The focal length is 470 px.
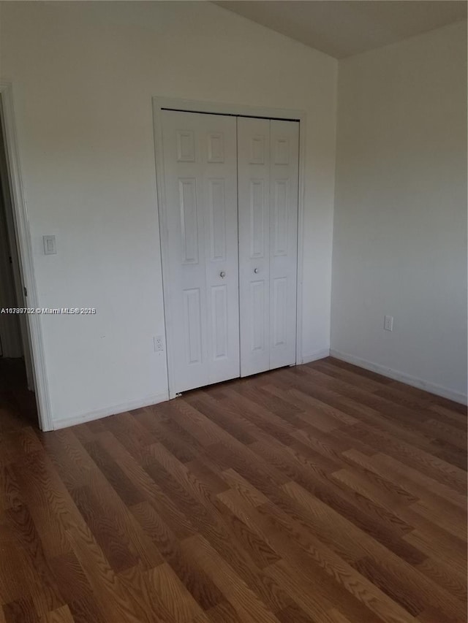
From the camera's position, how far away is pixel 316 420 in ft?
10.1

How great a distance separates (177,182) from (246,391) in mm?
1605

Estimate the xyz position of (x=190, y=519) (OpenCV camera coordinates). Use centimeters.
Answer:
(-20, 95, 215)

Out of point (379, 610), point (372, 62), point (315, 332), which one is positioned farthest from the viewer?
point (315, 332)

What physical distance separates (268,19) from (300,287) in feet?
6.46

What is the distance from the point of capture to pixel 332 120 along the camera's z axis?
3844mm

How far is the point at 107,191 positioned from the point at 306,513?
216 centimetres

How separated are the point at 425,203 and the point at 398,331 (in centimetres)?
98

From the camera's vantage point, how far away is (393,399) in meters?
3.36

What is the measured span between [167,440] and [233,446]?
1.34 ft

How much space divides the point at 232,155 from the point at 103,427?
2.07 m

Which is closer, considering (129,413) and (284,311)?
(129,413)

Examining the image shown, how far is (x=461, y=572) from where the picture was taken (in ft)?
5.96

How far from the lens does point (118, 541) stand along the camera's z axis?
2018 millimetres

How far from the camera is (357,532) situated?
6.71 feet

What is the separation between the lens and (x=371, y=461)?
8.47 ft

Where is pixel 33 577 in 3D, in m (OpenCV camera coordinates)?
(-0.78, 1.04, 1.83)

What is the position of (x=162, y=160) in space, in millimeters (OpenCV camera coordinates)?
(-466, -990, 3072)

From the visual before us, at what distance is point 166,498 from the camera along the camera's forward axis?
230 centimetres

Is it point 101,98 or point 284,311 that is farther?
point 284,311

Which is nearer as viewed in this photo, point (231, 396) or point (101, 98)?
point (101, 98)

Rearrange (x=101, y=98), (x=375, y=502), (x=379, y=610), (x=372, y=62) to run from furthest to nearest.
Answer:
(x=372, y=62) > (x=101, y=98) > (x=375, y=502) > (x=379, y=610)

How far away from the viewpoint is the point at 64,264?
2.86 m
